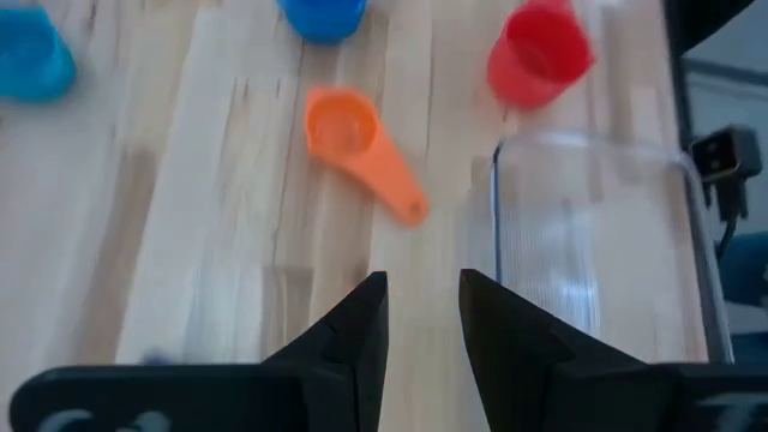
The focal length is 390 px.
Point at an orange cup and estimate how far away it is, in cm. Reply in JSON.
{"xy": [351, 143], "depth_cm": 33.0}
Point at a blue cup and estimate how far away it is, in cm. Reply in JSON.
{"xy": [324, 19], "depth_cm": 32.3}
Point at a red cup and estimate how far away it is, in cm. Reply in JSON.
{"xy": [540, 60], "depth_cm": 38.7}
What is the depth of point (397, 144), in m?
0.35
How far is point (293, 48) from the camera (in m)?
0.35
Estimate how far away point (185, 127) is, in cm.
32.0
